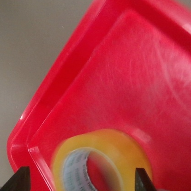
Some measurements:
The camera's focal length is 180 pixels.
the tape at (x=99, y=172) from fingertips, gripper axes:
right: 17 mm, then down: 40 mm, then forward: 76 mm
